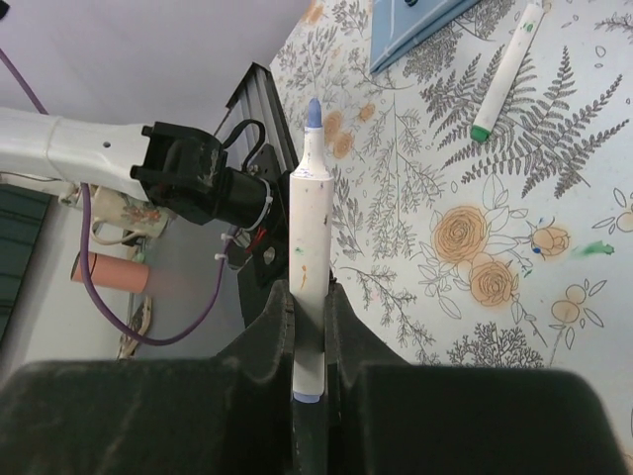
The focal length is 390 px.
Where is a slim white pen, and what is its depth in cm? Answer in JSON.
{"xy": [311, 180], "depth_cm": 10.8}
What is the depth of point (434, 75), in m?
0.32
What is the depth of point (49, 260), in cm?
226.4
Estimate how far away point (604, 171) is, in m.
0.20
